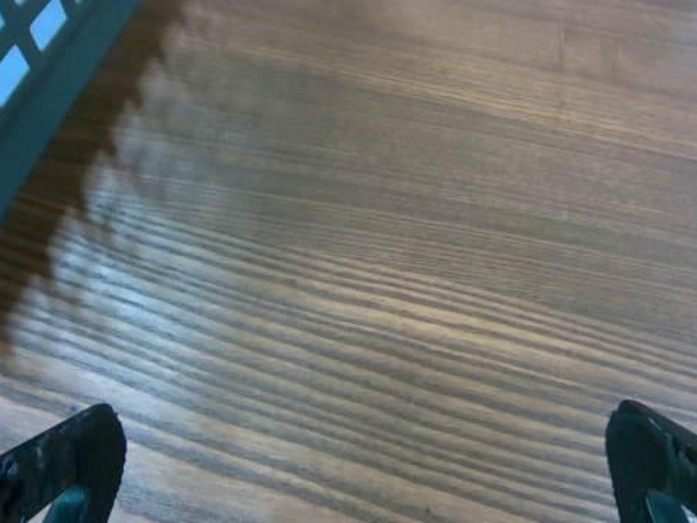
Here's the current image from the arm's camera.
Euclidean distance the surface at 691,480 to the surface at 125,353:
7.8 in.
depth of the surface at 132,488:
7.0 in.
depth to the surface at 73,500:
3.3 in.
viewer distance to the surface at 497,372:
8.1 in.
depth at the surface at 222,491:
7.1 in.
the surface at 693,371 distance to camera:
8.2 in.
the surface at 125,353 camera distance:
8.0 in.
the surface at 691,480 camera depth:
2.7 in.
